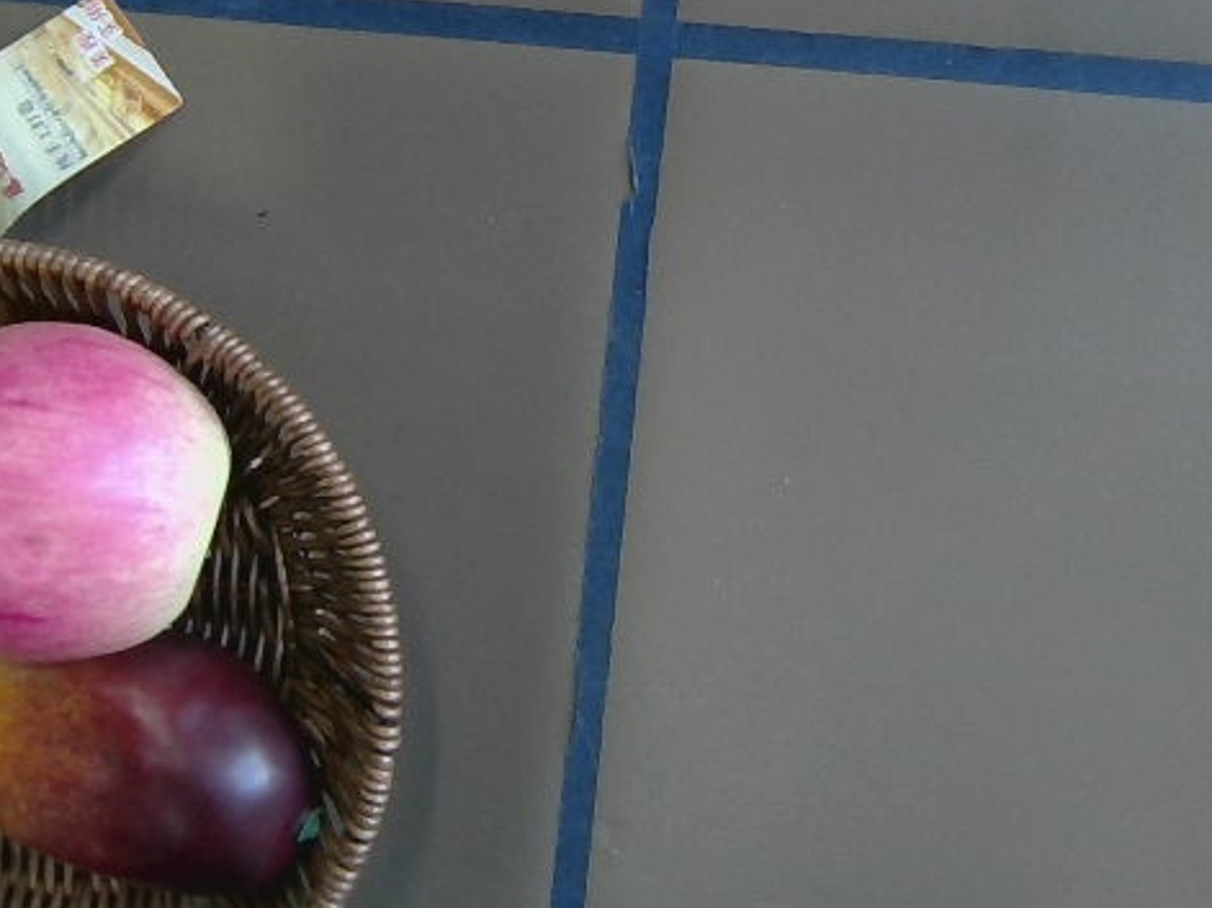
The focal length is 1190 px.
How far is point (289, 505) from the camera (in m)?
0.335
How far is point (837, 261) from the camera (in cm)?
33.3
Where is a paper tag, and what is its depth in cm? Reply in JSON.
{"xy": [75, 86], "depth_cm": 34.6}
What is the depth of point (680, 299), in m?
0.338
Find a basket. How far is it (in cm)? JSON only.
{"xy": [294, 592], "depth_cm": 34.6}
